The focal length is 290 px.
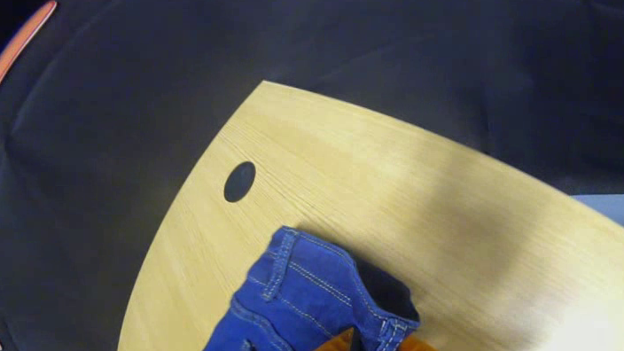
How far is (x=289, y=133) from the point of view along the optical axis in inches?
12.58

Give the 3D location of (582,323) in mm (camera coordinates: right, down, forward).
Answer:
(145, 88, 80)

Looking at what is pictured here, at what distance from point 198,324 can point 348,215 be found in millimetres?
229

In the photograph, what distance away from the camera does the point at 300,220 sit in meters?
0.24

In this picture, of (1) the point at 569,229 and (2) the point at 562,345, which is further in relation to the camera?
(1) the point at 569,229

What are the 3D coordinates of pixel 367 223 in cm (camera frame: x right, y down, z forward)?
(4.0, 4.0, 20.2)

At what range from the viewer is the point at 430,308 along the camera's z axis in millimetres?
144

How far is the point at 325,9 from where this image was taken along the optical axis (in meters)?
0.36

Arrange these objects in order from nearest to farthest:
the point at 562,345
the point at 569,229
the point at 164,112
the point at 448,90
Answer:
the point at 562,345, the point at 569,229, the point at 164,112, the point at 448,90

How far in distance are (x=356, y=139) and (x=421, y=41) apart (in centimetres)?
29.2

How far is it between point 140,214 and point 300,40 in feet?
1.26

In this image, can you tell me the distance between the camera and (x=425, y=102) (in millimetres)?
476

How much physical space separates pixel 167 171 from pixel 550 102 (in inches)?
29.28

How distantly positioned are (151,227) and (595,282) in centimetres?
53.9

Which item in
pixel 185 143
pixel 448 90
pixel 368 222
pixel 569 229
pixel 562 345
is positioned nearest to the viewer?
pixel 562 345

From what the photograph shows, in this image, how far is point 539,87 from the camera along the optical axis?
16.48 inches

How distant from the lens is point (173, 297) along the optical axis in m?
0.32

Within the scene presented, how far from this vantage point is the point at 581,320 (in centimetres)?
8.1

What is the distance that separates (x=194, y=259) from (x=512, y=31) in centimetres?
62.7

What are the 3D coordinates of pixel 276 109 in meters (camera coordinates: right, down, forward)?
(-0.050, -0.099, 0.367)

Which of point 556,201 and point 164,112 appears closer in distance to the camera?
point 556,201

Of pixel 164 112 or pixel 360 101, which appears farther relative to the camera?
pixel 360 101

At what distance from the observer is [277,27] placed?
0.37m
